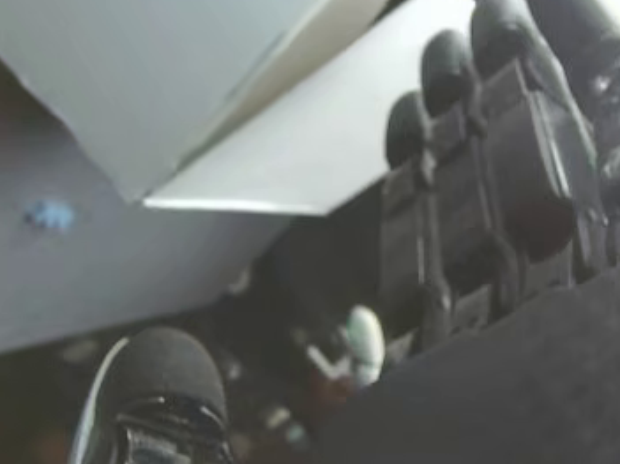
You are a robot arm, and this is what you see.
Of the two, point x=225, y=41 and point x=66, y=202, which is closest to the camera?
Answer: point x=225, y=41
Of the two, point x=325, y=0 and point x=50, y=7, which is closest to the camera?
Answer: point x=325, y=0
How far back from the lens is point x=221, y=36? Use centimetres.
Answer: 21.1 centimetres
What is the depth value of point x=60, y=44? Use centimetres.
Answer: 23.7 centimetres
Please report the distance between the lens and point x=89, y=37. Use centimetres.
Answer: 23.2 centimetres
